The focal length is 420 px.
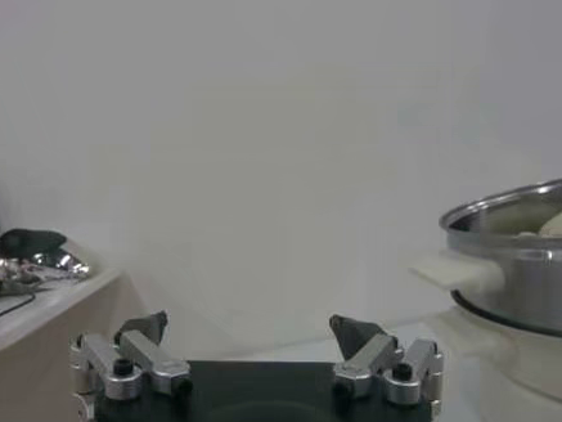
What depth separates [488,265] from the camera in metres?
0.346

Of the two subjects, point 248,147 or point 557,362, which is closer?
point 557,362

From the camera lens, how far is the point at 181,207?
741mm

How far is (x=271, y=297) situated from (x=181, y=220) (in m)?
0.211

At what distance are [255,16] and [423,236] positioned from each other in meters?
0.463

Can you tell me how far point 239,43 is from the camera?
0.714 m

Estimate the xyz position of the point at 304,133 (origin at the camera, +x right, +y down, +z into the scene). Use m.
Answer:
(0.037, -0.131, 0.725)

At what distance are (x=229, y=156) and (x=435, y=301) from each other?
0.429 m

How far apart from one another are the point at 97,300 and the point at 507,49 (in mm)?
819

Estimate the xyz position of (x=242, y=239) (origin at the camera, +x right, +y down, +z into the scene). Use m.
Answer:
(-0.070, 0.051, 0.744)

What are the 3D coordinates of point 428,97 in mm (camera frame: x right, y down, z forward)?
(237, -184, 717)

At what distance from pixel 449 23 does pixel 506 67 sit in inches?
4.43

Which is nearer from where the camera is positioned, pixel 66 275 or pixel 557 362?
pixel 557 362

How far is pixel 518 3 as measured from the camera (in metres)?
0.702

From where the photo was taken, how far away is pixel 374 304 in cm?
75.0

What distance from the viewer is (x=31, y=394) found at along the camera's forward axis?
0.786 meters

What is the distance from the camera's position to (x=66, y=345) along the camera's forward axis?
0.773 meters

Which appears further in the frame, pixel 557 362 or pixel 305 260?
pixel 305 260

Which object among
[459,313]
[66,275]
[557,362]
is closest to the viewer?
[557,362]

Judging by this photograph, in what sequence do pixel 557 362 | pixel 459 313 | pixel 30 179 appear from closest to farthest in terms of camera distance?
pixel 557 362
pixel 459 313
pixel 30 179

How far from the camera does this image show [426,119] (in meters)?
0.720

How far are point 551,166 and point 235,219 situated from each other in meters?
0.515

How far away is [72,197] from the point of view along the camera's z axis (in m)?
0.743
